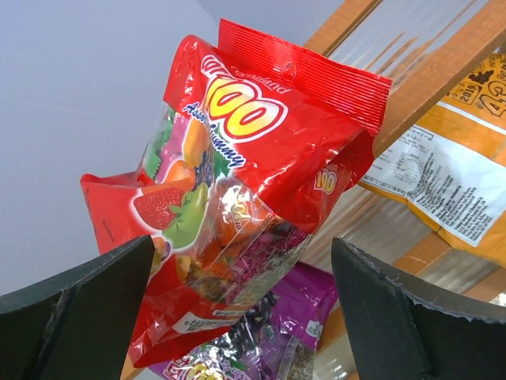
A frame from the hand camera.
How big is the sideways gap from the hand to the purple packet at pixel (307,302), and which way, in centimeters? A rough figure will do. Just the number. Count right as positive. Answer: 5
Check whether the end effector's approach axis comes within 2 cm of the red snack packet at pixel (237,159). Write 1 for yes and 0 for no. Answer: 0
Is the purple packet at pixel (307,302) beyond where the jaws end up after a 0.8 cm advance along their pointing direction? Write 1 for yes and 0 for no. Answer: 1
